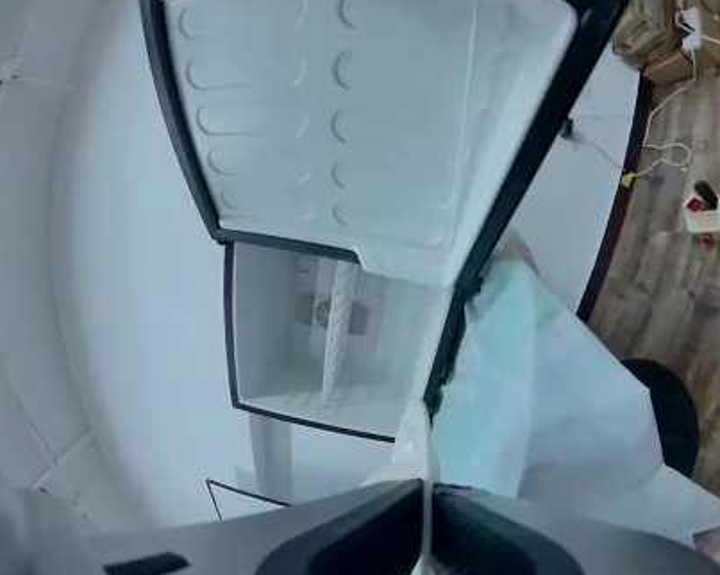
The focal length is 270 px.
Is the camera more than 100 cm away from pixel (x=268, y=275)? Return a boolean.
False
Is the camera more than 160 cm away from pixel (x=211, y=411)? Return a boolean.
False
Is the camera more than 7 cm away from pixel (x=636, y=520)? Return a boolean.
True
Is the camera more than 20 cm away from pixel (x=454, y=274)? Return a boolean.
True
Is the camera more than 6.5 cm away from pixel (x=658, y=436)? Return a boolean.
True
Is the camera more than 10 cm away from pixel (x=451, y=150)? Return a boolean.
True
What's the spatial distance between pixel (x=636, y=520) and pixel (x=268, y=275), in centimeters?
Roughly 75.1 cm
